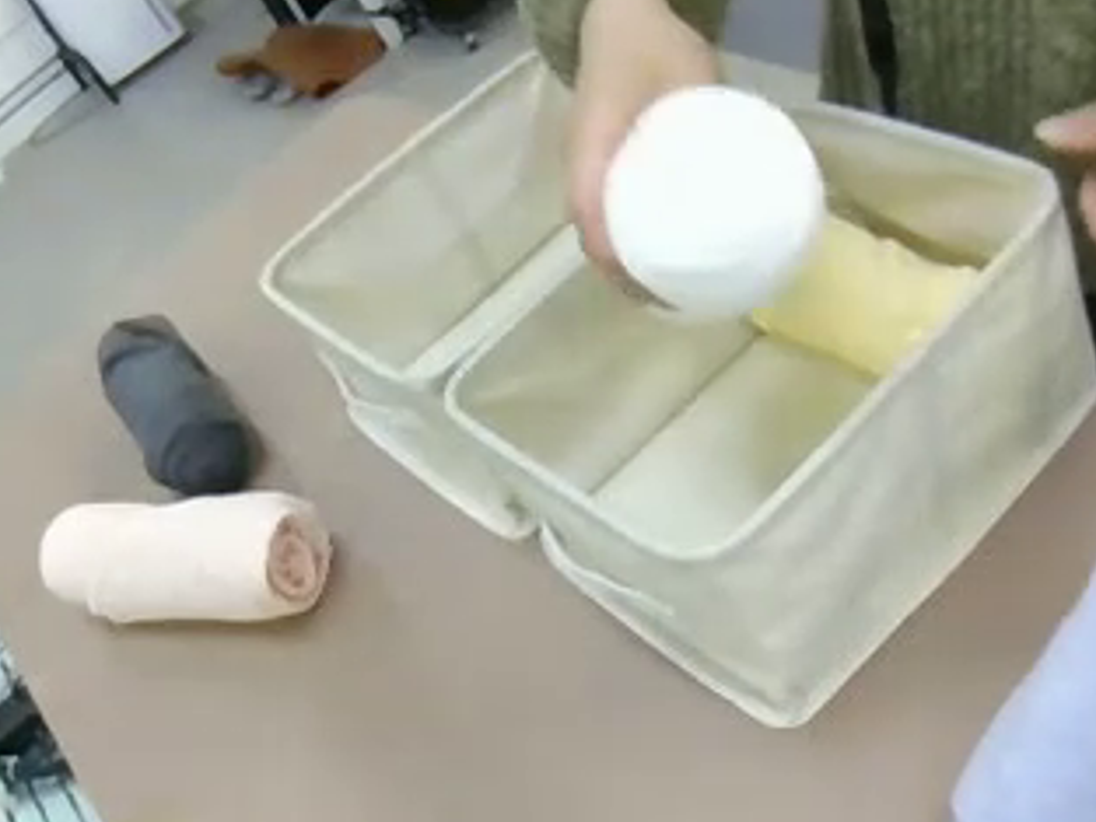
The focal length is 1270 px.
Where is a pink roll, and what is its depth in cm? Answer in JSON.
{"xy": [211, 557], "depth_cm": 78.2}
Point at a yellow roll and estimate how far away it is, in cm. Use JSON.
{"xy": [866, 299], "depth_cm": 66.4}
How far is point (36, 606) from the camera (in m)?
0.961
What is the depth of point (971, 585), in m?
0.621
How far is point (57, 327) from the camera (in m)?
3.131
